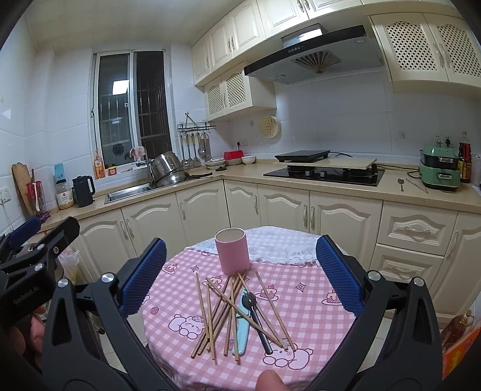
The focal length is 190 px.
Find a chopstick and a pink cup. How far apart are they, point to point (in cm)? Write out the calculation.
Chopstick: at (259, 278), depth ~ 42.8 cm
Pink cup: at (229, 251), depth ~ 43.9 cm
Gap across the image ~ 10.5 cm
Depth gap = 43.9 - 42.8 = 1.1 cm
Straight-line distance = sqrt(gap across the image**2 + depth gap**2) = sqrt(10.5**2 + 1.1**2) = 10.6 cm
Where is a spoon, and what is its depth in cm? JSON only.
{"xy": [249, 300], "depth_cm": 35.0}
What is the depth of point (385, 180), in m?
0.771
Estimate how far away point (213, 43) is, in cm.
142.7
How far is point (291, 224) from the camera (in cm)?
110.9
